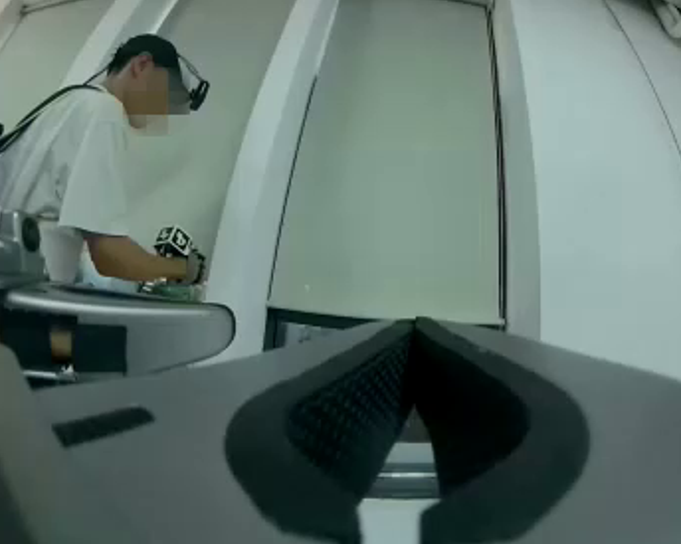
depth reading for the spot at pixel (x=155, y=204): 101 cm
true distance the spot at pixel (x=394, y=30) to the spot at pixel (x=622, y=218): 112 cm
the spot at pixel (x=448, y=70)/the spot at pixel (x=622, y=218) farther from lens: the spot at pixel (x=448, y=70)
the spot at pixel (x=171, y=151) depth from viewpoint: 101 cm
